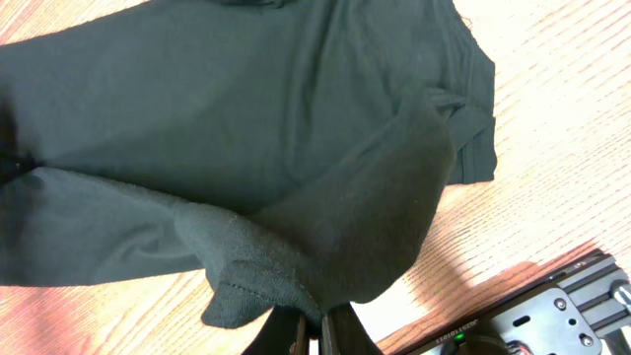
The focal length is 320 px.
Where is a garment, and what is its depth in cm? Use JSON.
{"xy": [248, 137], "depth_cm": 35.3}
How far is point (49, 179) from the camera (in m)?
0.394
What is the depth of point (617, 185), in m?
0.296
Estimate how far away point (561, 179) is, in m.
0.304
